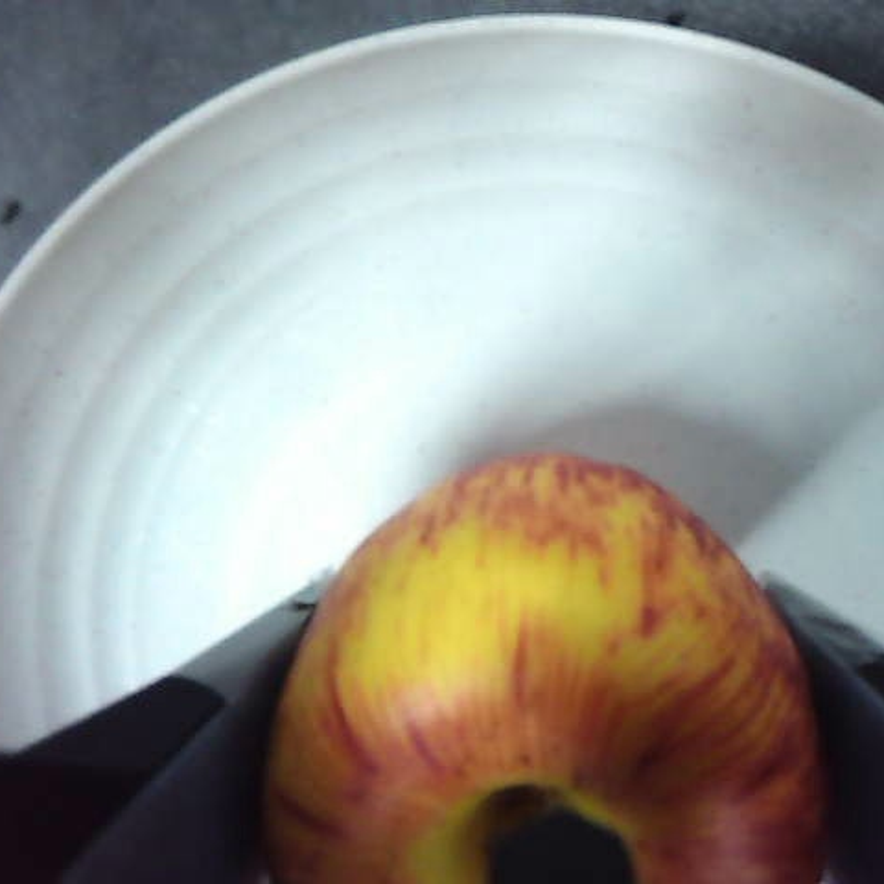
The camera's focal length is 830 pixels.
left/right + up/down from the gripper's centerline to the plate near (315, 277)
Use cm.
left 3.7 cm, up 4.9 cm
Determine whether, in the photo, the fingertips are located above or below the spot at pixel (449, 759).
above
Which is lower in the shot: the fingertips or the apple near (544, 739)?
the apple near (544, 739)
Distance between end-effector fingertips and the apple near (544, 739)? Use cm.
roughly 5.6 cm
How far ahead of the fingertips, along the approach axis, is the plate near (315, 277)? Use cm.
roughly 1.7 cm
